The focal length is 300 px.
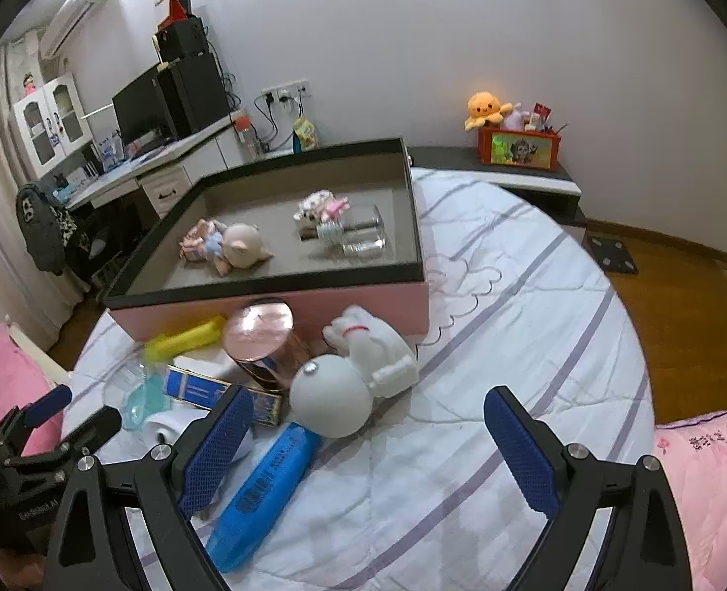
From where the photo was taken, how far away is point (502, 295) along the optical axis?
8.11 inches

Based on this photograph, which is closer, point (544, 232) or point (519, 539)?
point (519, 539)

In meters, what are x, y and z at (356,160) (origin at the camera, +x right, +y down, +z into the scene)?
(-0.008, -0.160, 0.337)

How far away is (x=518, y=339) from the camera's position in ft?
0.587

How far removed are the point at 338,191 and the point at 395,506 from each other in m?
0.326

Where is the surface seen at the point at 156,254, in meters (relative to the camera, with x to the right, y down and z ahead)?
(-0.228, -0.047, 0.278)

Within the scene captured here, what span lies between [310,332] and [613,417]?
208 millimetres

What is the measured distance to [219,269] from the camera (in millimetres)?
269

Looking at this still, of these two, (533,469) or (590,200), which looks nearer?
(533,469)

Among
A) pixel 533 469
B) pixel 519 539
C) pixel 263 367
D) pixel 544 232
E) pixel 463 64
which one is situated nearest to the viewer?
pixel 533 469

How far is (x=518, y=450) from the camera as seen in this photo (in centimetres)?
7.7

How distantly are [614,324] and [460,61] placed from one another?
125.8cm

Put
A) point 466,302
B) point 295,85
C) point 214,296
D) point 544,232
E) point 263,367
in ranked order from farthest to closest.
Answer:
point 295,85, point 544,232, point 466,302, point 214,296, point 263,367

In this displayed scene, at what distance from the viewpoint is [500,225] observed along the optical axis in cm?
26.2

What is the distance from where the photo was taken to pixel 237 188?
365 mm

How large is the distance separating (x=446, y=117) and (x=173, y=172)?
1.151 metres

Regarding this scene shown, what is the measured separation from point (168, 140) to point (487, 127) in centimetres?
143.6

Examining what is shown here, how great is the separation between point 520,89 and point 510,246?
121.1 centimetres

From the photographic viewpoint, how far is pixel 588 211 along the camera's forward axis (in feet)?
4.030

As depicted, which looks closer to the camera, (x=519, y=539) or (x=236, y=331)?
(x=519, y=539)

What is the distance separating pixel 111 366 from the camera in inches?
8.55

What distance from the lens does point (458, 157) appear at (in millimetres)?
1115

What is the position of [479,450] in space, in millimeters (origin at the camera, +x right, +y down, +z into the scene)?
(61, 81, 136)
